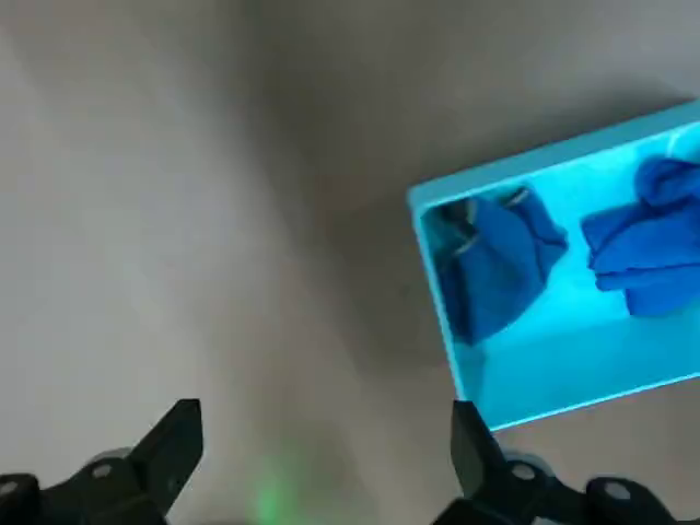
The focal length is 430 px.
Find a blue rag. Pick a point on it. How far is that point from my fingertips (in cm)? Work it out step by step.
Where the fingertips would meet: at (329, 406), depth ≈ 15.6 cm
Blue rag: at (645, 243), depth ≈ 41.8 cm
Ahead = object depth - fingertip depth = 41.8 - 15.6 = 26.2 cm
Right of the fingertips ≈ 30.1 cm
Down from the fingertips ≈ -7.6 cm
Total distance = sqrt(ahead^2 + right^2 + down^2) = sqrt(26.2^2 + 30.1^2 + (-7.6)^2) = 40.6 cm
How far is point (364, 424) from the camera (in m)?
0.52
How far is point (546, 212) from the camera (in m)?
0.42
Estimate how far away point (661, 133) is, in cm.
32.4
